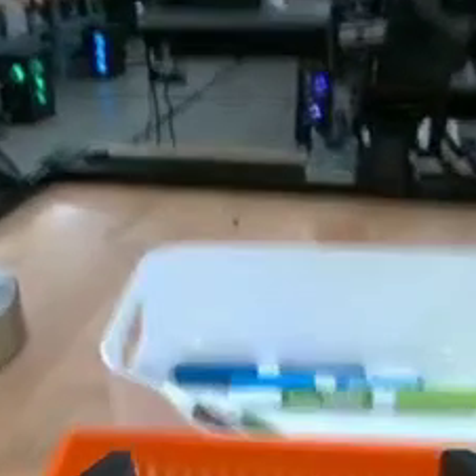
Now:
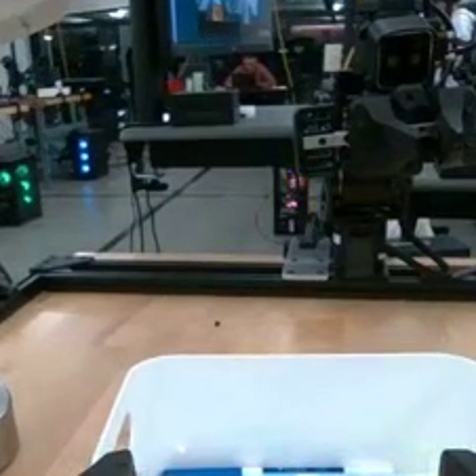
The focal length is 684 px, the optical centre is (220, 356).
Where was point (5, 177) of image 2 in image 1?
[18, 73]
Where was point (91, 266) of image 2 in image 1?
[105, 160]
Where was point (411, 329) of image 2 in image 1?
[440, 234]
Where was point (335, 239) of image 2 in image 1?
[364, 137]
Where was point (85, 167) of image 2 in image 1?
[101, 65]
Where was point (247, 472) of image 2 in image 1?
[263, 371]
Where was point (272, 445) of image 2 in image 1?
[290, 342]
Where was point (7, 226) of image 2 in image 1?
[20, 124]
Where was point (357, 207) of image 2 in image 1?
[390, 103]
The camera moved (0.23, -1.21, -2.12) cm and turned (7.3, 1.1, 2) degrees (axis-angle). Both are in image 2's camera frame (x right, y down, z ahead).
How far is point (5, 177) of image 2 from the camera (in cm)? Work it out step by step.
Match in image 1: (18, 73)
Lens distortion: small
Without the rotation = (18, 73) rotated by (-7.3, -1.1, -2) degrees = (5, 176)
Disparity in y = 176 - 177 = -1 px, too small to triangulate
Estimated depth ~ 508.5 cm
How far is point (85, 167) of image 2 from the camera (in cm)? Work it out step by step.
Match in image 1: (101, 65)
Lens distortion: small
Without the rotation = (101, 65) rotated by (-7.3, -1.1, -2) degrees = (85, 167)
Disparity in x = 85 - 85 = 0 px, too small to triangulate
Estimated depth ~ 597.8 cm
